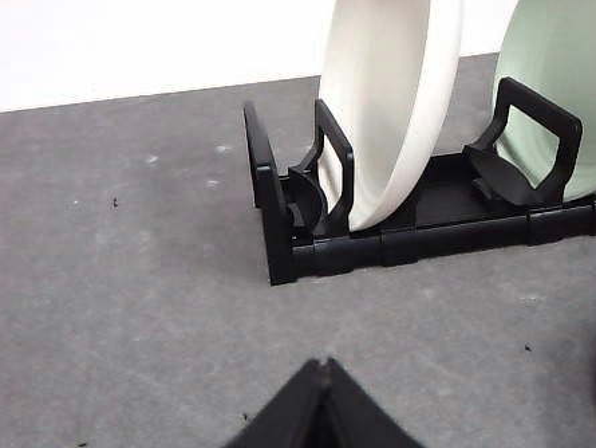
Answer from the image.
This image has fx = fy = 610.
What is the depth value of the spot at pixel (137, 112)? Tell me briefly. 67.0 centimeters from the camera.
distance from camera to the spot at pixel (214, 400)? Tell me briefly. Somewhere near 28.8 centimeters.
distance the spot at pixel (137, 112) and the spot at pixel (480, 176)
Tell me briefly. 39.0 centimeters
Depth difference? the spot at pixel (94, 302) vs. the spot at pixel (46, 372). Tell me briefly. Approximately 5.2 centimeters.
